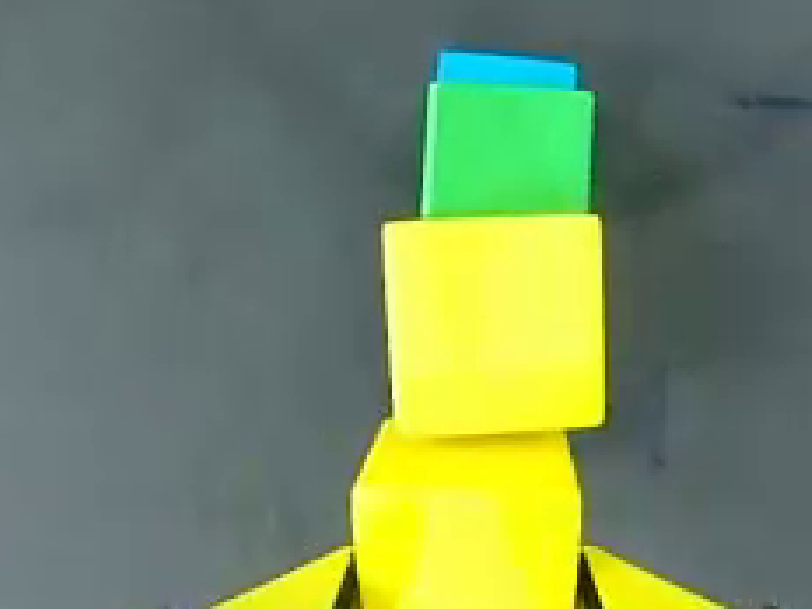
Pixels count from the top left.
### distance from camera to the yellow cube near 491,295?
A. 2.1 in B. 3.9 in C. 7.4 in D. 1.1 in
B. 3.9 in

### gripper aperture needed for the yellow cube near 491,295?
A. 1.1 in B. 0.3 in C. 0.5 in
A. 1.1 in

